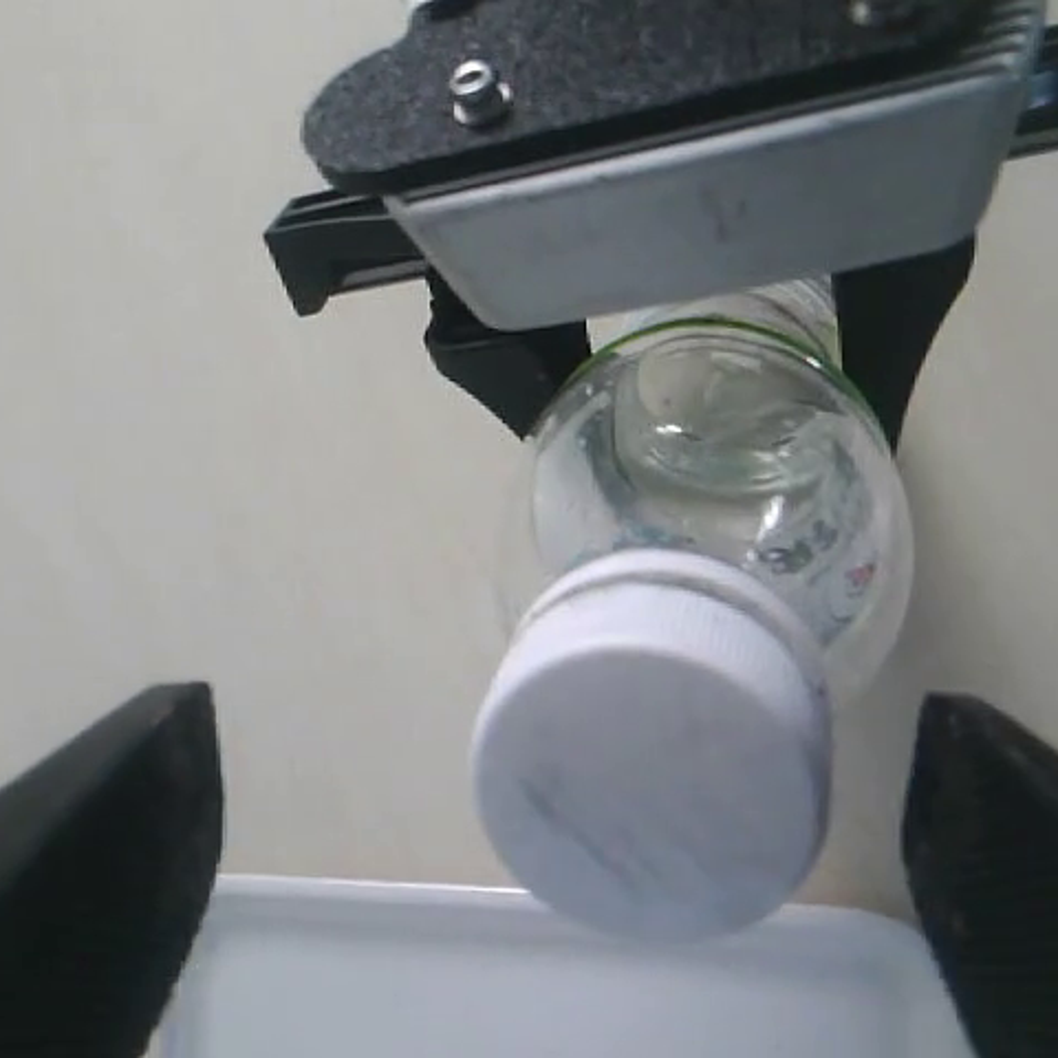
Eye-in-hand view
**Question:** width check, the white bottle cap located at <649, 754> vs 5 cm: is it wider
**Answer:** Nope

